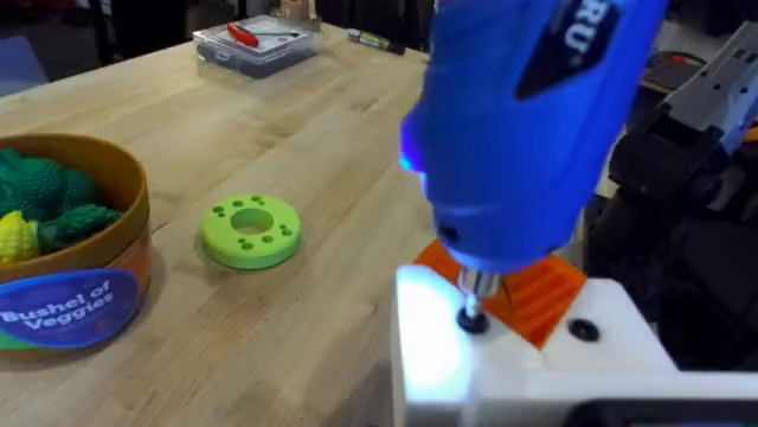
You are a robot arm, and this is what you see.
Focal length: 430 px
Prompt: Looking at the picture, what's the actual width of the green disc at [251, 223]? Round it.
Response: ~8 cm

